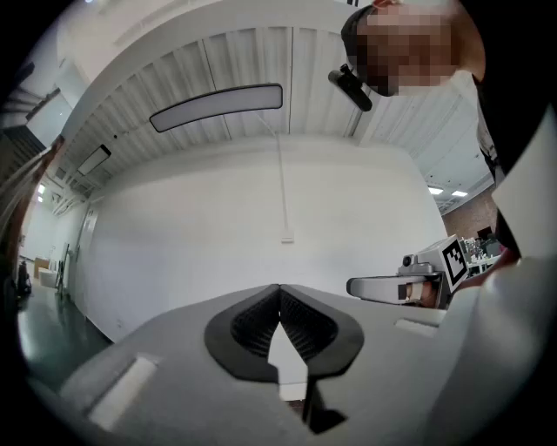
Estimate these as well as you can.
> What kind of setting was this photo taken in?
A large indoor workspace
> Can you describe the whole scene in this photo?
A wide fisheye view looks across a large indoor space with a big pale wall and a ribbed ceiling with light fixtures. Black gripper fingers on a grey body fill the lower middle. At the right, a person with a blurred face leans in near a second device bearing a black-and-white square marker.
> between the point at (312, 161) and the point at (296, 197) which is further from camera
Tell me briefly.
The point at (312, 161), I'd say.
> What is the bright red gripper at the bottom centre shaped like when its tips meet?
It's black, not red; it looks like a pointed arch.
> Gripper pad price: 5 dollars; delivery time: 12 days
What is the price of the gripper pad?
5 dollars
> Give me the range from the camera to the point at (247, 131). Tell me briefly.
Roughly 56.7 inches.
